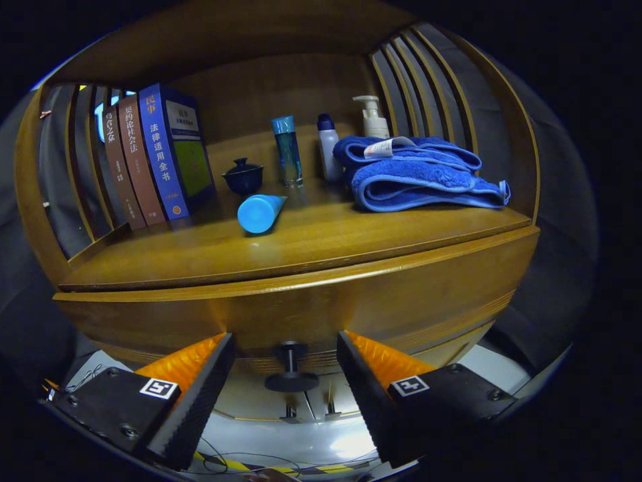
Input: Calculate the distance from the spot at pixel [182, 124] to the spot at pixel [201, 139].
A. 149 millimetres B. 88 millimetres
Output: B. 88 millimetres
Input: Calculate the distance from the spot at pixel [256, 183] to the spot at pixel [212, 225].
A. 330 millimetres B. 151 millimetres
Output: B. 151 millimetres
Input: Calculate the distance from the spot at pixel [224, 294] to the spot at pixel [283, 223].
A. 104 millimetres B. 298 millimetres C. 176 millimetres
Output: A. 104 millimetres
